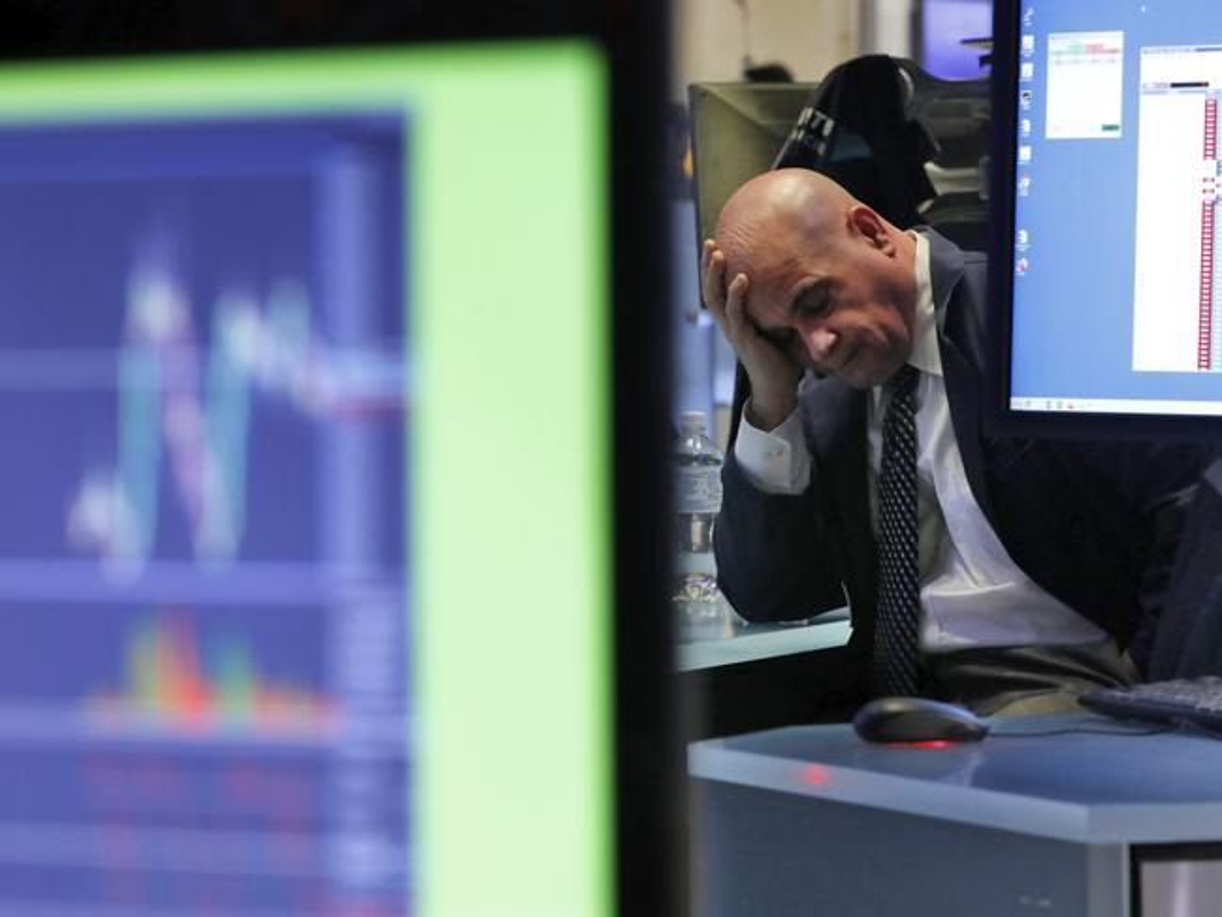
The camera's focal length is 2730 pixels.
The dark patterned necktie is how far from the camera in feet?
approximately 9 feet

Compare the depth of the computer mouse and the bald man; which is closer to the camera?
the computer mouse

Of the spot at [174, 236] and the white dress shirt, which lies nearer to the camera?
the spot at [174, 236]

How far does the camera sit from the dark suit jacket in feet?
approximately 9 feet

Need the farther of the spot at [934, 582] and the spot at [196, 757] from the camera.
the spot at [934, 582]

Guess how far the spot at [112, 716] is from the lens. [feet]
approximately 4 feet

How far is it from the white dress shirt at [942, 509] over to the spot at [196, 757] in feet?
approximately 5 feet

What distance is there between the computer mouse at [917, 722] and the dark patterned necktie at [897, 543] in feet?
approximately 2 feet

